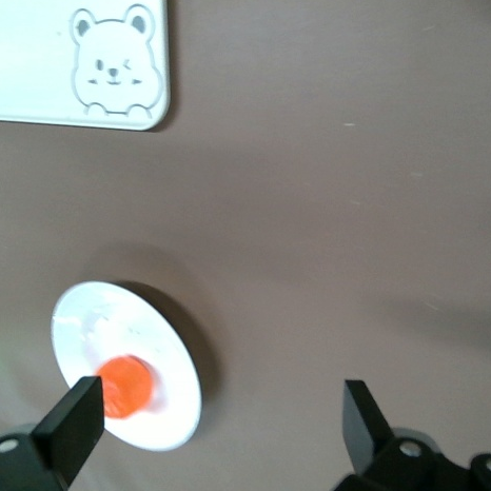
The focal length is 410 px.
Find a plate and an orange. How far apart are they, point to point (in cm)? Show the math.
Plate: at (86, 320), depth ~ 52.5 cm
Orange: at (124, 385), depth ~ 48.2 cm
Gap in the image plane ~ 9.2 cm
Depth gap = 52.5 - 48.2 = 4.3 cm
Distance = sqrt(gap in the image plane**2 + depth gap**2) = sqrt(9.2**2 + 4.3**2) = 10.2 cm
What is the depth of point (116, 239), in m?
0.479
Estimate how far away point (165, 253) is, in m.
0.452
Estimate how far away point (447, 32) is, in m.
0.281
